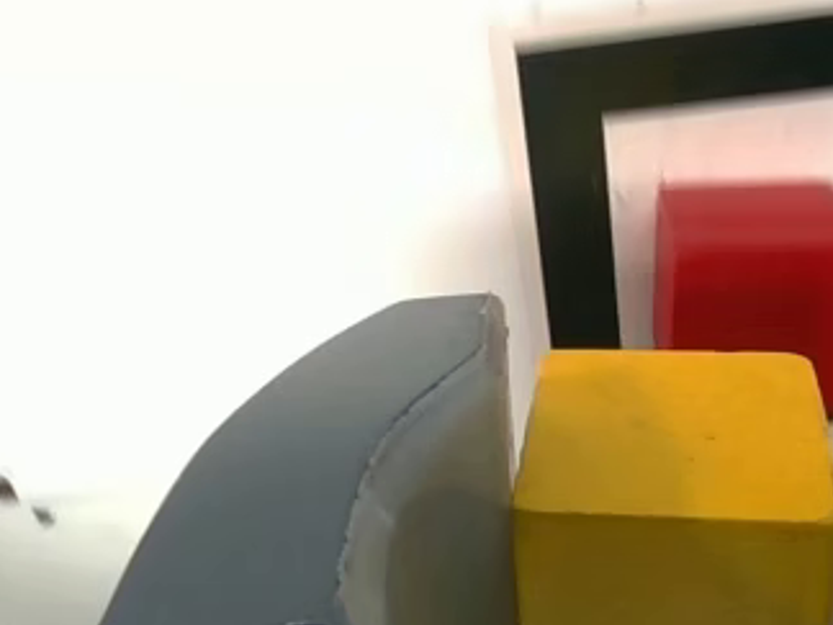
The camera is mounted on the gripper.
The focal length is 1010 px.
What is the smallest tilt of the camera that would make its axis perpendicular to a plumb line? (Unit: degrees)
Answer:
63
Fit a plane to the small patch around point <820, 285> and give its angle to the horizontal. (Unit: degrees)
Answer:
2
